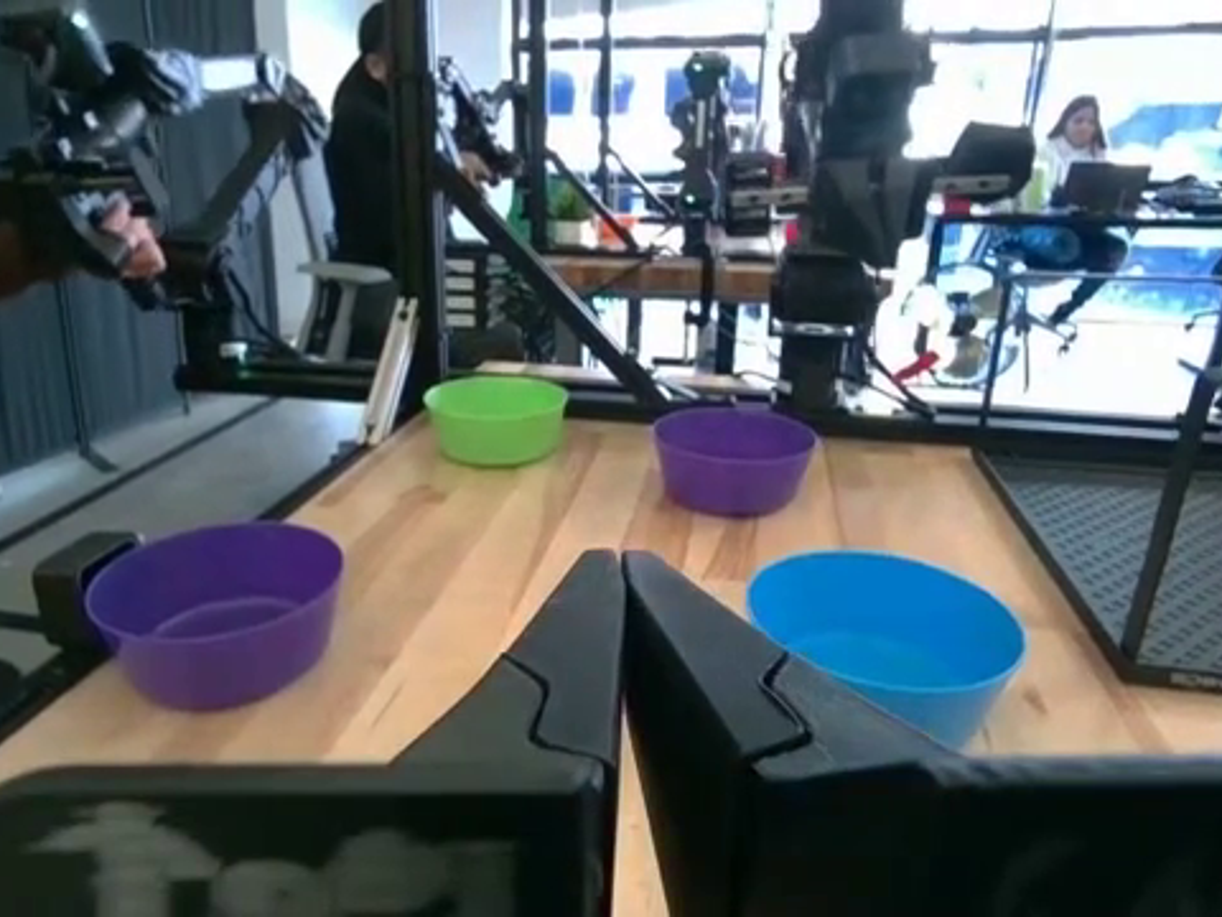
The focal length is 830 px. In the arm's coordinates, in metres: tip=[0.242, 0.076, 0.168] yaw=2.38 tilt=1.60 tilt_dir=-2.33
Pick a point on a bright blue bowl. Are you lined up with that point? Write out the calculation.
Bright blue bowl: at (887, 622)
Spot straight below the gripper: below the image
Error right in the image: about 0.149 m
Error up in the image: about 0.274 m
Image right, in the arm's axes = (cos(yaw), sin(yaw)) = (cos(2.38), sin(2.38)) = (-0.724, 0.690)
Image up, in the arm's axes = (-sin(yaw), cos(yaw)) = (-0.690, -0.724)
Move = error right * image right + error up * image up = 0.149 * (-0.724, 0.690) + 0.274 * (-0.690, -0.724) = (-0.297, -0.096) m
Goal = tip + move = (0.242, 0.076) + (-0.297, -0.096) = (-0.055, -0.020) m
Length of the move = sqrt((-0.297)^2 + (-0.096)^2) = 0.312 m
Lined up (within 0.02 m)? 0.312 >= 0.02, so no
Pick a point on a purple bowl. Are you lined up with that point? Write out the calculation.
Purple bowl: at (210, 602)
Spot straight below the gripper: below the image
Error right in the image: about -0.209 m
Error up in the image: about 0.301 m
Image right, in the arm's axes = (cos(yaw), sin(yaw)) = (cos(2.38), sin(2.38)) = (-0.724, 0.690)
Image up, in the arm's axes = (-sin(yaw), cos(yaw)) = (-0.690, -0.724)
Move = error right * image right + error up * image up = -0.209 * (-0.724, 0.690) + 0.301 * (-0.690, -0.724) = (-0.056, -0.362) m
Goal = tip + move = (0.242, 0.076) + (-0.056, -0.362) = (0.186, -0.286) m
Length of the move = sqrt((-0.056)^2 + (-0.362)^2) = 0.366 m
Lined up (within 0.02 m)? 0.366 >= 0.02, so no
